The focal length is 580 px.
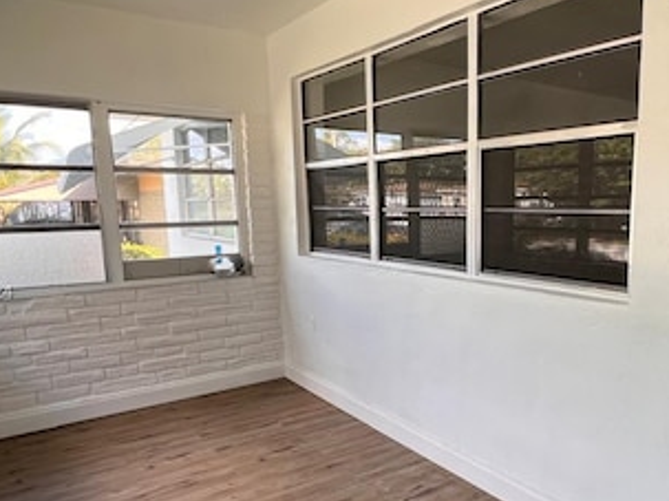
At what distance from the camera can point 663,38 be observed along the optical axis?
1.82 meters

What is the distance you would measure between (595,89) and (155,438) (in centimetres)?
322

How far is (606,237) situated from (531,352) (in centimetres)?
63

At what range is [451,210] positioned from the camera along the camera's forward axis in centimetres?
293

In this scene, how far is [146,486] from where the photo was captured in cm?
314

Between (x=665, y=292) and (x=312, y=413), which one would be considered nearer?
(x=665, y=292)

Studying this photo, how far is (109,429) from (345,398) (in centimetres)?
153

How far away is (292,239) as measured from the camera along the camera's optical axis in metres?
4.52

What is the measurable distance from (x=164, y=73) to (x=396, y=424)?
2841 mm

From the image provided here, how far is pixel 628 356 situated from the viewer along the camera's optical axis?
1981mm

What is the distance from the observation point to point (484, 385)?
2731mm

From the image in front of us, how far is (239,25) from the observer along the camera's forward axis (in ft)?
14.3

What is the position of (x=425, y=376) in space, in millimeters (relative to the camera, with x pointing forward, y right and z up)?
(3184, 529, -715)

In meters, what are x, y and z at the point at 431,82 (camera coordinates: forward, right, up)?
(3.06, 0.53, 0.87)

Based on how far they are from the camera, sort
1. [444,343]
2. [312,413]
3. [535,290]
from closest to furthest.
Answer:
[535,290]
[444,343]
[312,413]

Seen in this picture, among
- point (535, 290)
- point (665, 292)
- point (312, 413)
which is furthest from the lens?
point (312, 413)

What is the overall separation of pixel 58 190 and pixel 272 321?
1.70 meters

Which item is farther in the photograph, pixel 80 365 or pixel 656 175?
pixel 80 365

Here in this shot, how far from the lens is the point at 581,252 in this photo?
2228 millimetres

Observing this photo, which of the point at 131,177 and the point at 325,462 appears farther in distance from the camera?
the point at 131,177

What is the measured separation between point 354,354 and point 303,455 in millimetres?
788

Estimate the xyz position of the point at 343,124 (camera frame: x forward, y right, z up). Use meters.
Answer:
(3.89, 0.10, 0.81)

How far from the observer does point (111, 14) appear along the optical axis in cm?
416
